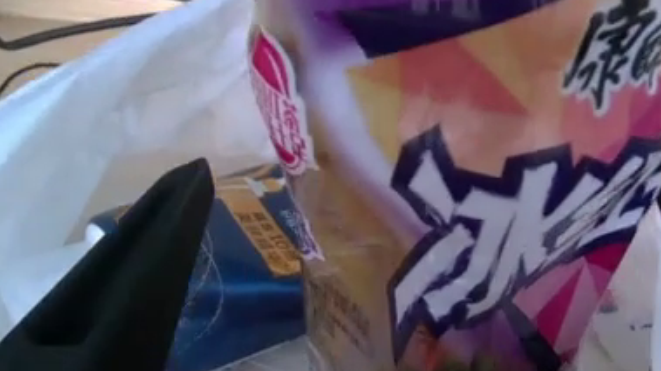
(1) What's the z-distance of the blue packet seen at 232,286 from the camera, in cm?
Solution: 17.9 centimetres
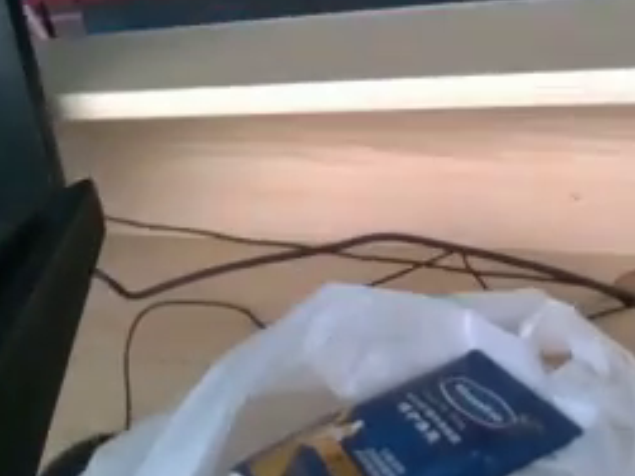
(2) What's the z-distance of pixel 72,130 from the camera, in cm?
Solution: 72.3 centimetres
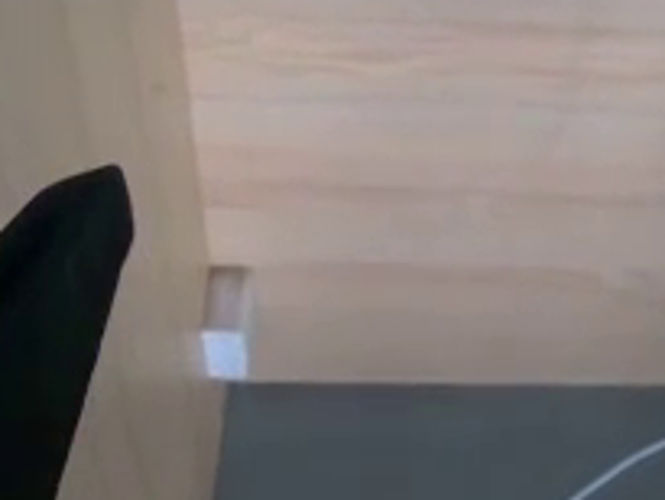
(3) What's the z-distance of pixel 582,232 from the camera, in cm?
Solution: 108.1 centimetres
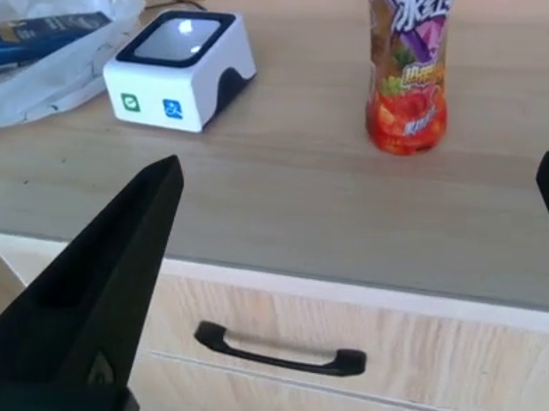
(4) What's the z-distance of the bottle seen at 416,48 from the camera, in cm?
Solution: 30.1 centimetres
